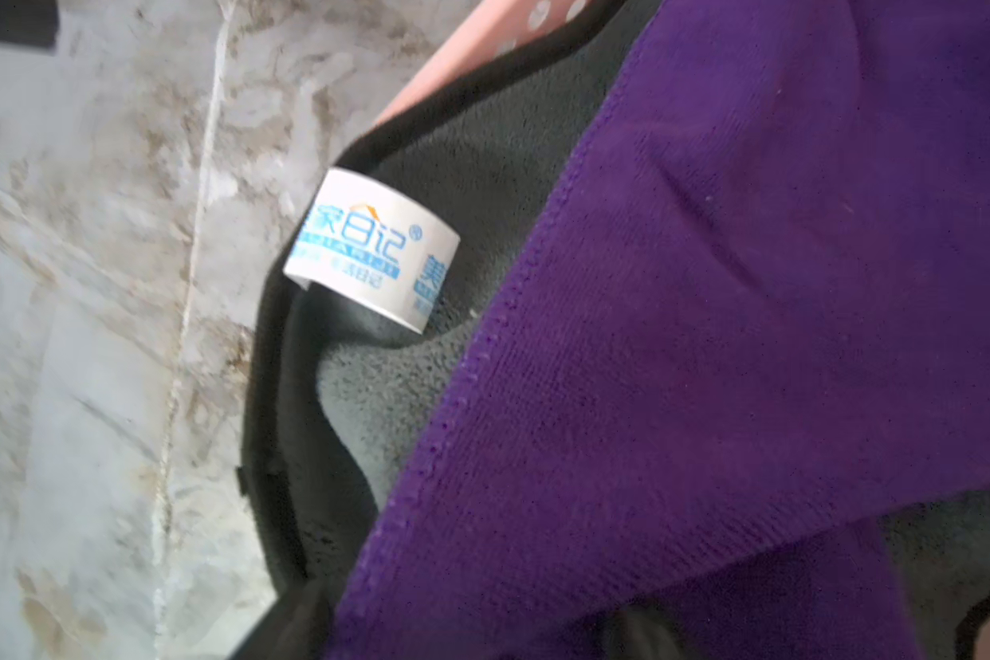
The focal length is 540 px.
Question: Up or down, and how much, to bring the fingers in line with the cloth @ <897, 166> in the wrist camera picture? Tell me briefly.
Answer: Target offset 0.051 m up.

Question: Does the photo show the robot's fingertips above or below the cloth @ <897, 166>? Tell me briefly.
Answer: The robot's fingertips appear below the cloth @ <897, 166> in the photo.

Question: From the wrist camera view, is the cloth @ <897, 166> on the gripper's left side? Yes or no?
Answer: no

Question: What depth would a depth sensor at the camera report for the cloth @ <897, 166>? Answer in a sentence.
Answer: That's 0.156 m.

